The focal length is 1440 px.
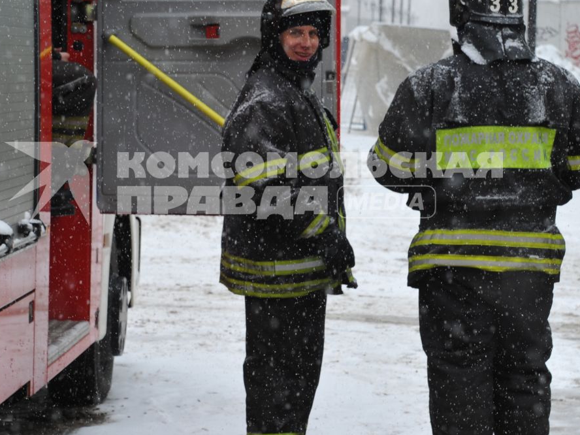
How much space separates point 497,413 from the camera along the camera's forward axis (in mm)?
5191

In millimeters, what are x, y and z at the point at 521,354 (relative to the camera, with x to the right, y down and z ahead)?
(807, 479, 5063)

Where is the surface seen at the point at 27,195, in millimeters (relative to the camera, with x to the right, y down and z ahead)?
(-957, -80, 5222)

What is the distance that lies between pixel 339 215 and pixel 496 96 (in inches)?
30.0

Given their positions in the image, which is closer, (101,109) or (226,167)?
(226,167)

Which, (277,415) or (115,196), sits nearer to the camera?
(277,415)

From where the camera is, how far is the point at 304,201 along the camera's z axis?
503 centimetres

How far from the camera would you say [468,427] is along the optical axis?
5060 mm

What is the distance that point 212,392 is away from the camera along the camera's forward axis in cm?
725

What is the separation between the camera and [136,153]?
6323 mm

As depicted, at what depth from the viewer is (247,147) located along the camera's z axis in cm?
499

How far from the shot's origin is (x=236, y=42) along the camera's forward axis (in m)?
6.14

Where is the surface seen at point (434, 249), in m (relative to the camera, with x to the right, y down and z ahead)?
(0.50, 0.11, 5.04)

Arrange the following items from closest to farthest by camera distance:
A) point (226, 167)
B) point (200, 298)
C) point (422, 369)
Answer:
point (226, 167)
point (422, 369)
point (200, 298)

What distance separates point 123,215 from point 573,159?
9.59 feet

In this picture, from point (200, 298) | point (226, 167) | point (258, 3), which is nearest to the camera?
point (226, 167)

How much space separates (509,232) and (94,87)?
2.07 m

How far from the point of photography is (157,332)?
909cm

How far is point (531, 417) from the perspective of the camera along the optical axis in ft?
16.7

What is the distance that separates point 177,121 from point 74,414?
5.05ft

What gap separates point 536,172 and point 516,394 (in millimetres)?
782

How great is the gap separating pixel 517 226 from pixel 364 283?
628cm

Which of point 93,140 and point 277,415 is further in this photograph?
point 93,140
